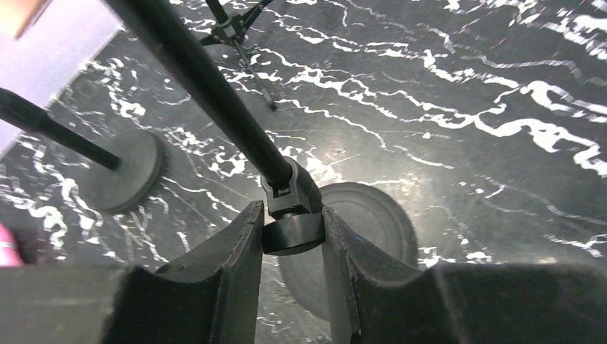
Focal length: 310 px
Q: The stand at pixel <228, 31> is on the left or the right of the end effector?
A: For the stand at pixel <228, 31>, it's left.
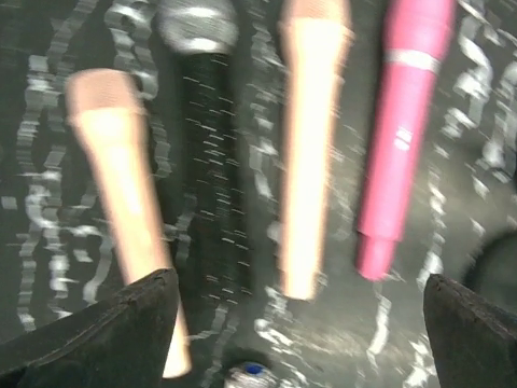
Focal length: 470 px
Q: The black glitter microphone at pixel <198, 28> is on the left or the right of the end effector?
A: For the black glitter microphone at pixel <198, 28>, it's left.
